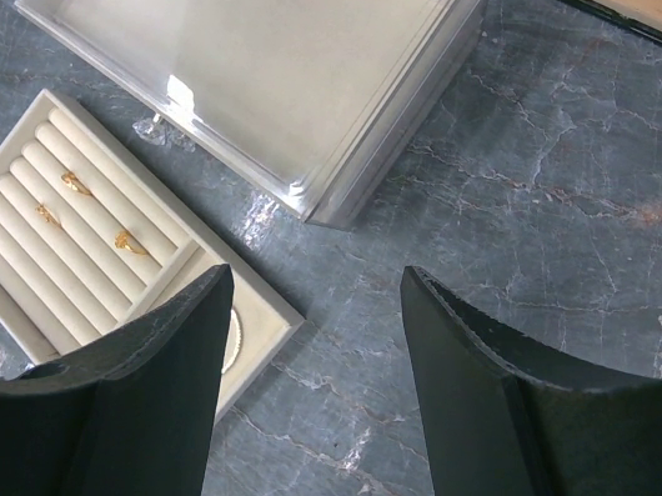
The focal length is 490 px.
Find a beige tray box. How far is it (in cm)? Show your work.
Location: (29, 239)
Endpoints: (30, 359), (180, 202)
Span in the image = √((180 - 30)² + (359 - 202)²) = 217 px
True span ≈ 13.7 cm
Distance = focal length · true span / span in the image = 490 · 13.7 / 217 = 30.9 cm
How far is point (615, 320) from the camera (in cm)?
25.8
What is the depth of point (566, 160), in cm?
27.0
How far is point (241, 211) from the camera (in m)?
0.312
